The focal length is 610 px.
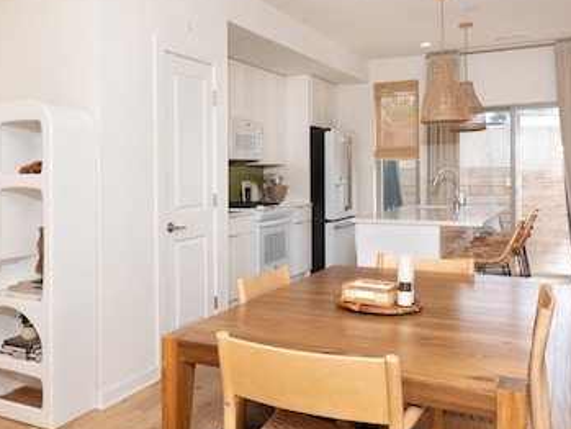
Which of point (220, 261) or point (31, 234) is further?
point (220, 261)

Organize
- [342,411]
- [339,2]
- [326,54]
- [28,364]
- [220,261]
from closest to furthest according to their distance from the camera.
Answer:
[342,411]
[28,364]
[220,261]
[339,2]
[326,54]

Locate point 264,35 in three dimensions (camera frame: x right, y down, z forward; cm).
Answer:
(-17, -146, 484)

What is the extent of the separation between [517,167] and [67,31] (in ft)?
18.4

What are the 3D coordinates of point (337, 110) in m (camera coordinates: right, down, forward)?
(0.66, -1.34, 7.80)

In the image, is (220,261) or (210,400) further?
(220,261)

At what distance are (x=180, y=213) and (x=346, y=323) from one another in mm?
1974

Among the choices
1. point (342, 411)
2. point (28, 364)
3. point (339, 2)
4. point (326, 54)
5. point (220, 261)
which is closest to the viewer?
point (342, 411)

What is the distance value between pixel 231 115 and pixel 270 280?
10.3ft

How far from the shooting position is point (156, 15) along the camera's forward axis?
11.6 ft

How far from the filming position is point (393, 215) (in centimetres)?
551

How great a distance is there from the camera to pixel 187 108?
387cm

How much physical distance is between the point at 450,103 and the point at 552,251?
3.41 metres

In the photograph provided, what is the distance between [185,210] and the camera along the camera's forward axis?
3870 millimetres

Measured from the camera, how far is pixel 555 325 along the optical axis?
16.8ft

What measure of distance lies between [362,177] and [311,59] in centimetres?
228

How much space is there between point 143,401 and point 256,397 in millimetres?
1935

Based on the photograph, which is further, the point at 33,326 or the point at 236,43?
the point at 236,43

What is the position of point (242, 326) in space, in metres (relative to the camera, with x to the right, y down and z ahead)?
(-0.14, 0.37, 2.03)

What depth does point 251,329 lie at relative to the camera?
6.53 ft

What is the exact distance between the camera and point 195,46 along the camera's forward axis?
3908mm

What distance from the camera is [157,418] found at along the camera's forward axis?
10.2ft

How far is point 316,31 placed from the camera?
19.5ft
